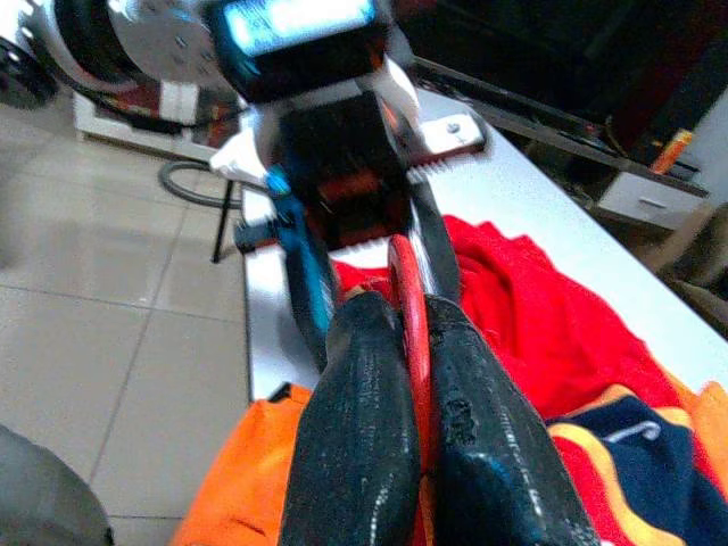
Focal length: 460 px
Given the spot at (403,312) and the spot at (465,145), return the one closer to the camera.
spot at (403,312)

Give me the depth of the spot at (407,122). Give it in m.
0.179

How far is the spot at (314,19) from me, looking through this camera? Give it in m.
0.133

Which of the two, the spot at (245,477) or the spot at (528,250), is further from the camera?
spot at (528,250)

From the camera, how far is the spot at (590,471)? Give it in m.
0.247

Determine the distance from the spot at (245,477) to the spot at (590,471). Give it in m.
0.191

